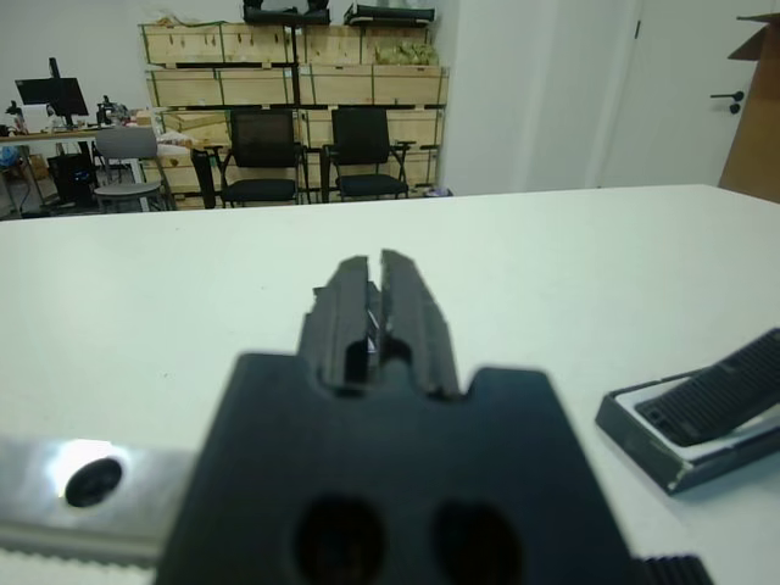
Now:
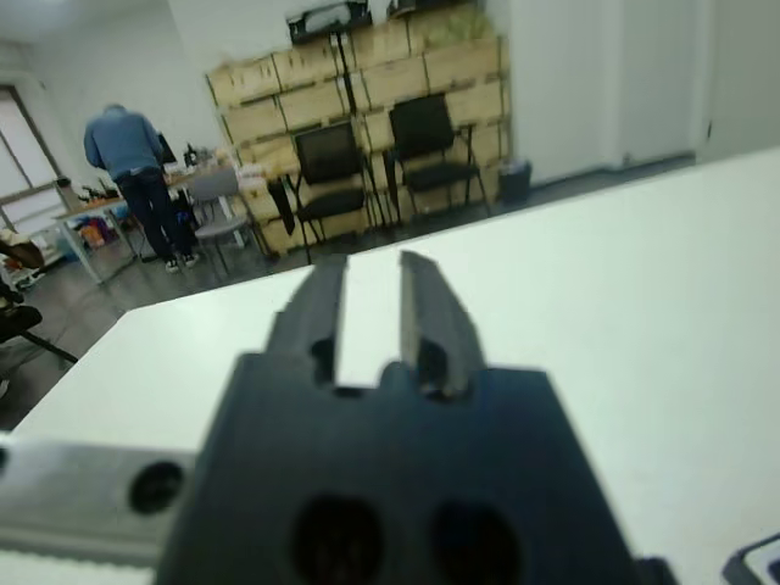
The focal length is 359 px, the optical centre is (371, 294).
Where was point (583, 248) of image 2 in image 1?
[497, 219]
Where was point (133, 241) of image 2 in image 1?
[15, 194]
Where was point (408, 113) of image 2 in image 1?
[351, 117]
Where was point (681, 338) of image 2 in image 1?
[571, 279]
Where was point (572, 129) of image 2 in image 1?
[492, 167]
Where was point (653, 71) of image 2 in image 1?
[563, 130]
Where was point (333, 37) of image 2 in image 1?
[288, 24]
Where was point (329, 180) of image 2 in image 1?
[261, 167]
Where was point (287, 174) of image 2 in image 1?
[215, 150]
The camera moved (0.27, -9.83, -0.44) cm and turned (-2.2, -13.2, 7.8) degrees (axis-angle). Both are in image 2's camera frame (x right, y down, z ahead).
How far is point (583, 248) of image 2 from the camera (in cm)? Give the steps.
Match in image 1: (497, 219)
Lens distortion: small
Without the rotation = (497, 219) rotated by (2.2, 13.2, -7.8) degrees = (587, 170)
Disparity in y = 170 - 248 = -78 px
Pixels from centre = 170 - 294 = -124 px
Depth = (focal length × move down - pixels from centre × move ahead) / disparity = (359 × (-9.83) - (-124) × (-0.44)) / (-78) = (-3528.97 - 54.56) / (-78) = -3583.53 / (-78) = 45.9 cm
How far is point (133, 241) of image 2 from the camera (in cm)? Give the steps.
Match in image 1: (15, 194)
Lens distortion: too large to triangulate
Depth by eye ≈ 366.4 cm
